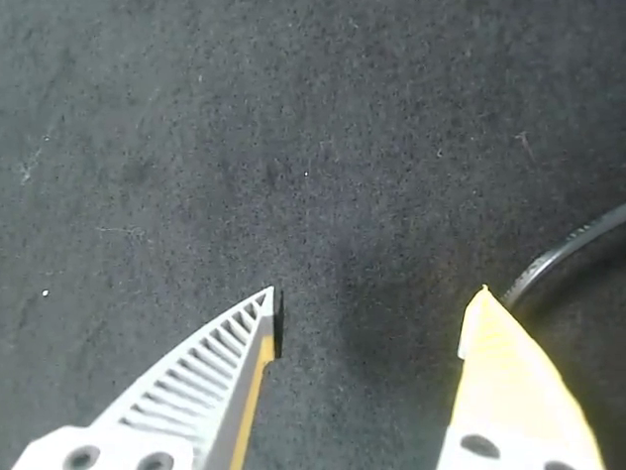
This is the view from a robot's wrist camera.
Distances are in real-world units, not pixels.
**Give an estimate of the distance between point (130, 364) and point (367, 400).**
Best guess: 8.5 centimetres.

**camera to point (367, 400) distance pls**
The depth is 13.8 centimetres.

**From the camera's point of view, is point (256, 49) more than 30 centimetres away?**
No

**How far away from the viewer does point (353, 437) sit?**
It's roughly 13.8 centimetres from the lens.

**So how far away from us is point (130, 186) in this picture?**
Maybe 16.9 centimetres.

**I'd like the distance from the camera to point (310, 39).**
The camera is 15.6 centimetres from point (310, 39).

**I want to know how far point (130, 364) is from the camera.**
Close to 16.1 centimetres.

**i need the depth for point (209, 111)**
Maybe 16.3 centimetres.

